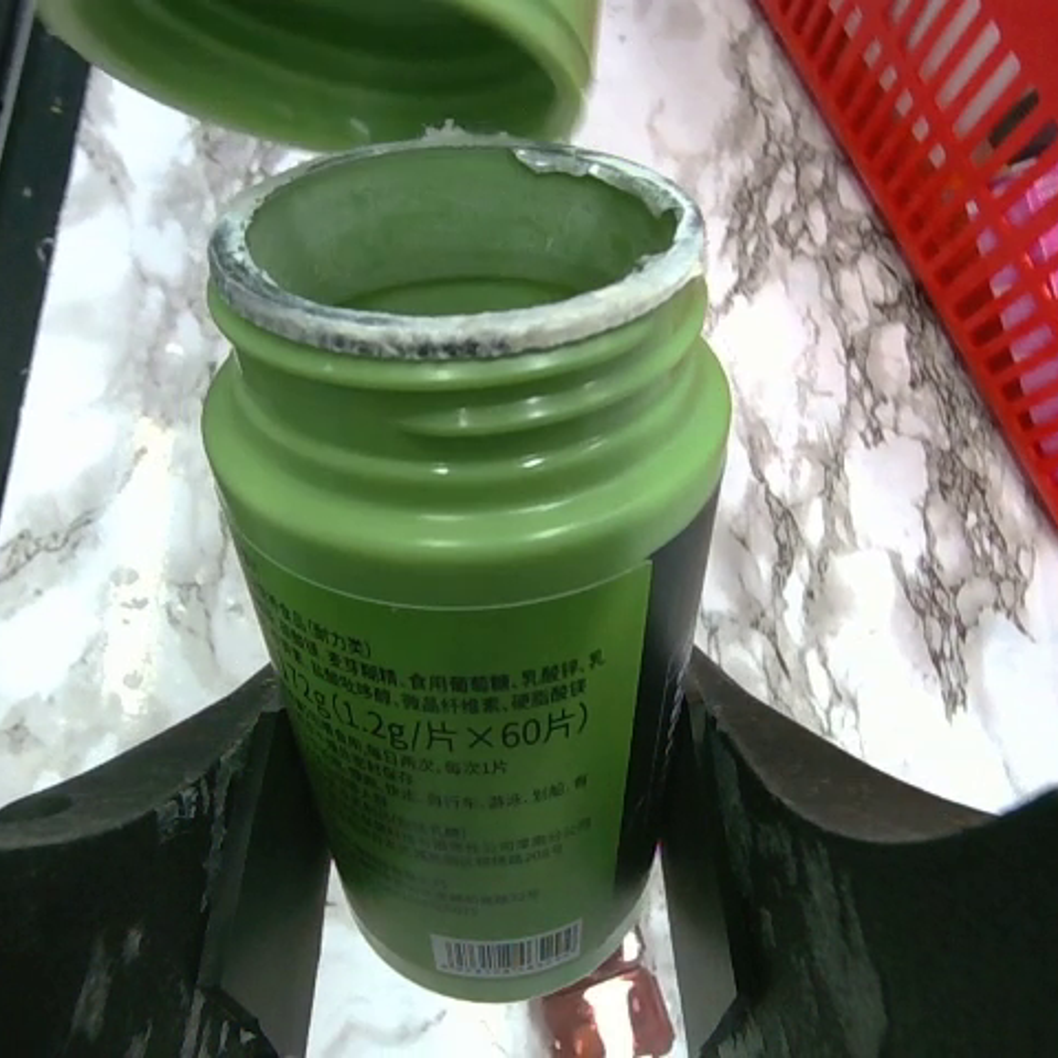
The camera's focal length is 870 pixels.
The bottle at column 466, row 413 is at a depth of 6 cm.
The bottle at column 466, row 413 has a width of 4 cm.
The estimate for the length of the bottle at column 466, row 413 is 10 cm.
